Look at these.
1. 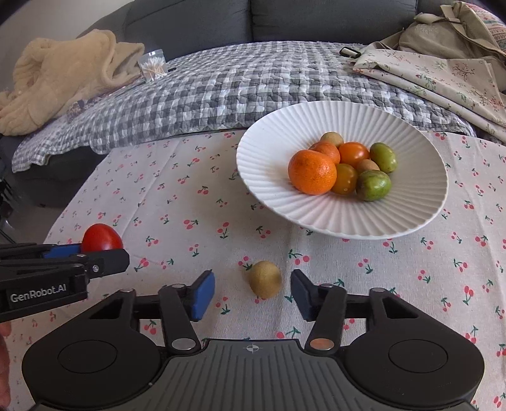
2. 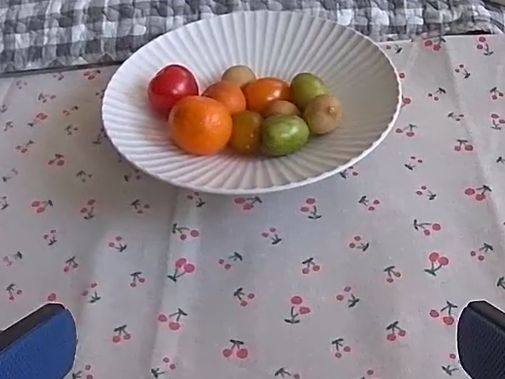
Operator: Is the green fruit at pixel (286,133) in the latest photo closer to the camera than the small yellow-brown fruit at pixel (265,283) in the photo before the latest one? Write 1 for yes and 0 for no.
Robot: 0
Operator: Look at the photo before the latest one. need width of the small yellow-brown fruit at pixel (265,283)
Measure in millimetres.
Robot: 25 millimeters
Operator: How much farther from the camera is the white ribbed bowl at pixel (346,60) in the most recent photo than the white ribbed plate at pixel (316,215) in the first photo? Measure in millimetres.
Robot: 283 millimeters
